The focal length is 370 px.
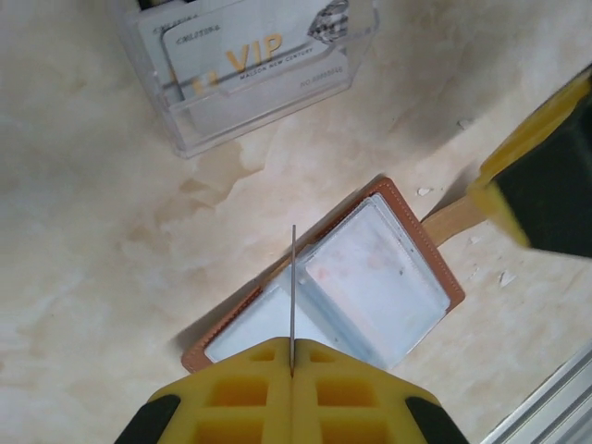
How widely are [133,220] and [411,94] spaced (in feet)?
0.573

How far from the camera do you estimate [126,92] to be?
0.578 feet

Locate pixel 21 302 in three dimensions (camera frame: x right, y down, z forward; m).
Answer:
(-0.132, 0.038, 0.177)

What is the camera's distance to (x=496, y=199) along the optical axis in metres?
0.150

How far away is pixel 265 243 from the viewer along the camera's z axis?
0.207m

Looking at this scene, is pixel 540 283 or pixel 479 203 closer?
pixel 479 203

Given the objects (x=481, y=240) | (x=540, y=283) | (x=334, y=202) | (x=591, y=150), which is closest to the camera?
(x=591, y=150)

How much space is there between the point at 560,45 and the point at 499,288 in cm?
17.1

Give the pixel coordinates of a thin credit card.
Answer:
(293, 277)

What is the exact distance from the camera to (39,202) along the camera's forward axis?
0.173 meters

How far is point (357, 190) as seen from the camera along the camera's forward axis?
0.218 metres

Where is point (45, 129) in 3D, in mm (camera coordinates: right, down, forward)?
(-115, -45, 169)

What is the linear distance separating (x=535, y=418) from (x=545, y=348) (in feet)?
0.188

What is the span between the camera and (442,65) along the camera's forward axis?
223mm

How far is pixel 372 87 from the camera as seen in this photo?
0.695 feet

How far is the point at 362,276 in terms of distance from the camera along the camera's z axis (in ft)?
0.702

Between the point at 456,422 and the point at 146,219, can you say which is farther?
the point at 456,422

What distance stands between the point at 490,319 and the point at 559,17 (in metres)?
0.212
